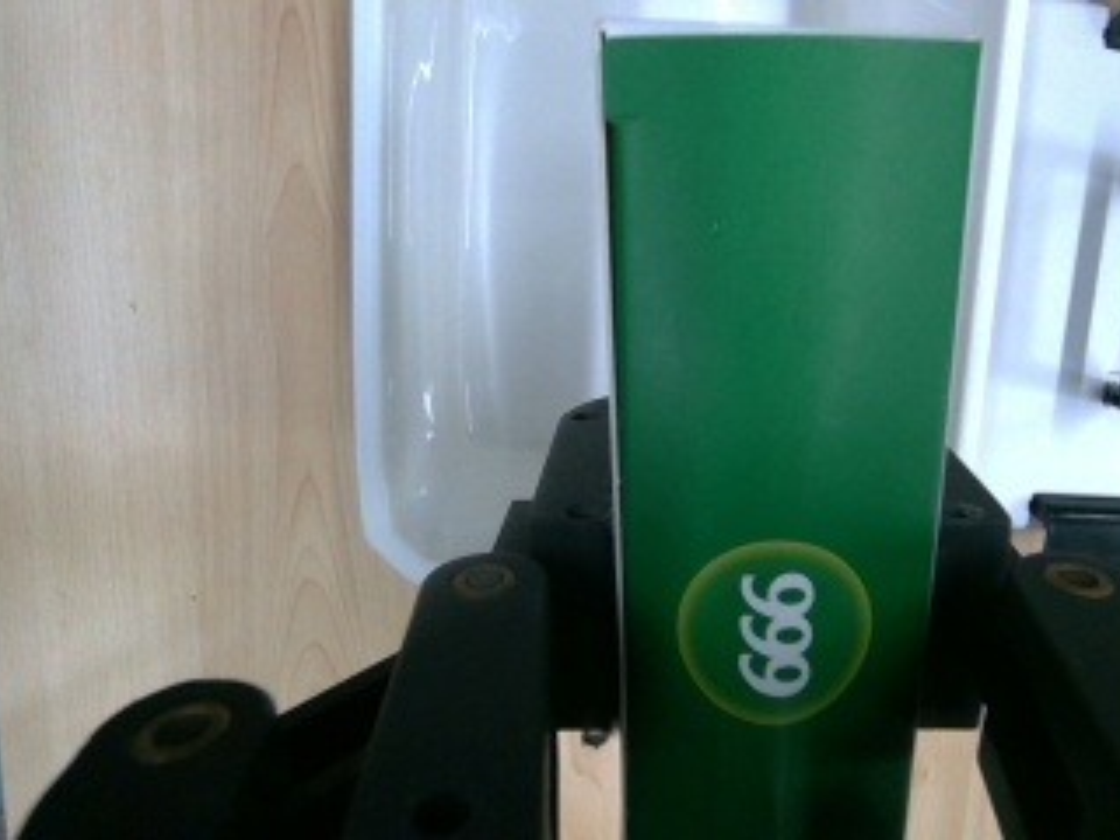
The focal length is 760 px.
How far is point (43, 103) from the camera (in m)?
0.283
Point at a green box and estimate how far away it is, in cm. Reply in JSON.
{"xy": [792, 138], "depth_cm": 5.9}
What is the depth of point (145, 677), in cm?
32.4
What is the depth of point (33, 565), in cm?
30.9
